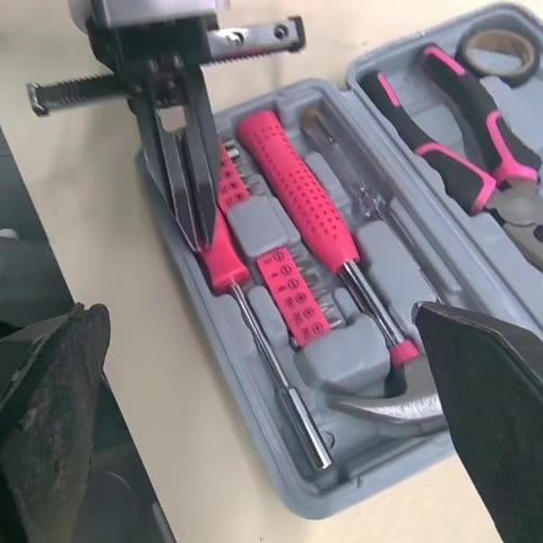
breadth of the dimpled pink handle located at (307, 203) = 2.0 centimeters
